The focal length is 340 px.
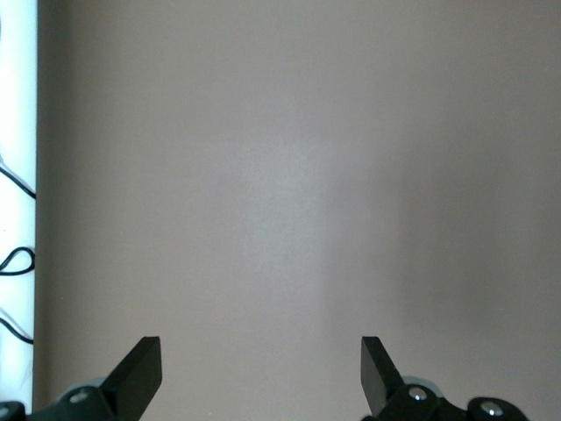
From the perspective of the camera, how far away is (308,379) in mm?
442

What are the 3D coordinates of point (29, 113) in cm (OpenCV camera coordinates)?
(-35.8, -14.2, 47.5)

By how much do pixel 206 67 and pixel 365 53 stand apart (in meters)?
0.21

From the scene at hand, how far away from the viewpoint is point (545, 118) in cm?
39.0

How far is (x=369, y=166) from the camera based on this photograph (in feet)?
1.39

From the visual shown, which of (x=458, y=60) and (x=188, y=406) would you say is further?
(x=188, y=406)

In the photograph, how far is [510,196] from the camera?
1.305 ft

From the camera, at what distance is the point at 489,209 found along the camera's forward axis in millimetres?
402

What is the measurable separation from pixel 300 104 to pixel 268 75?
0.187ft

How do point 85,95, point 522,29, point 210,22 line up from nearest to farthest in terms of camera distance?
point 522,29, point 210,22, point 85,95

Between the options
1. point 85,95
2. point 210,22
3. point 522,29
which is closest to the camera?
point 522,29

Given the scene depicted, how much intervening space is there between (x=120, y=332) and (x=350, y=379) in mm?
326

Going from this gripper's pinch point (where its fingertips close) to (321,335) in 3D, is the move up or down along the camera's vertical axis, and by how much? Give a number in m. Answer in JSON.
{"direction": "down", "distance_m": 0.094}

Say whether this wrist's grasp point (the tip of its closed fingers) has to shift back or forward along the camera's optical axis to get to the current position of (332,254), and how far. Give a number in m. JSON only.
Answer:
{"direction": "forward", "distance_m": 0.268}

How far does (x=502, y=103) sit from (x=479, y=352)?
29.8cm

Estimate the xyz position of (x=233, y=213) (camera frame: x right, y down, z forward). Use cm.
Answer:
(-6.6, -0.1, 45.2)

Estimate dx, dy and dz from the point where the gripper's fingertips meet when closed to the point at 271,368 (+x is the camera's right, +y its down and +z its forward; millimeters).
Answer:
(-6, 143, 286)

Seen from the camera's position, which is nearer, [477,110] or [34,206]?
[477,110]

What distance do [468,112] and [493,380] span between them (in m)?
0.32

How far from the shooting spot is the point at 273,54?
438 millimetres

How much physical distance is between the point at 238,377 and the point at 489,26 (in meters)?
0.54

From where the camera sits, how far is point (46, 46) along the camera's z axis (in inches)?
19.26

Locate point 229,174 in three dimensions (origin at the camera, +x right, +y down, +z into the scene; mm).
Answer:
(-72, -52, 452)

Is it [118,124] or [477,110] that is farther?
[118,124]

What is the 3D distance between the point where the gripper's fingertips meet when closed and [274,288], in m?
0.28

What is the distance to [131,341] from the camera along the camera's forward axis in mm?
482

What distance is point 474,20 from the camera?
0.40 m
